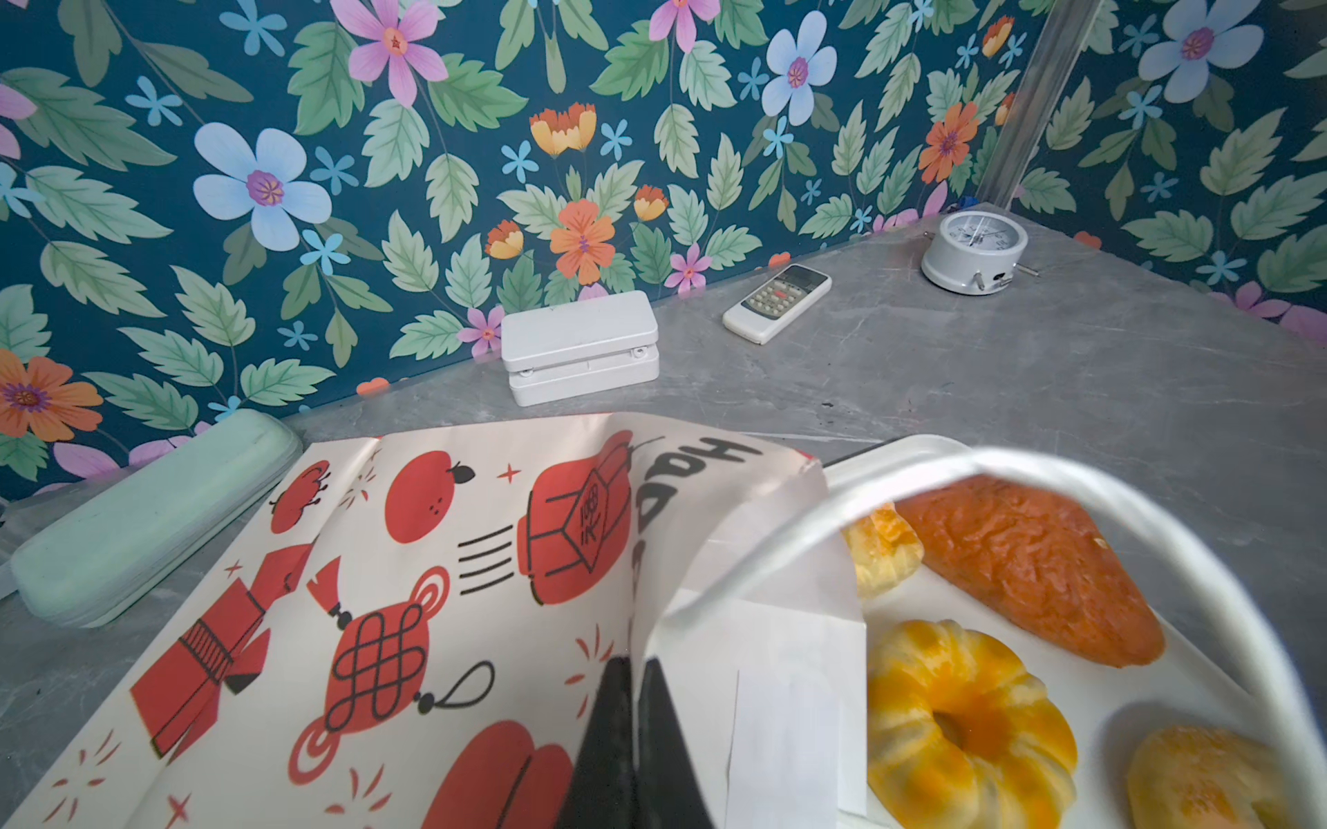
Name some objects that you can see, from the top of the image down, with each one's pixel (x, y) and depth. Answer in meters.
1. white round clock: [974, 252], 0.468 m
2. white remote control: [770, 309], 0.479 m
3. white plastic box: [572, 349], 0.404 m
4. round bread bun: [885, 550], 0.265 m
5. brown bread loaf: [1037, 558], 0.253 m
6. light green case: [90, 565], 0.307 m
7. white tray: [1108, 711], 0.242 m
8. round bread bun: [961, 735], 0.221 m

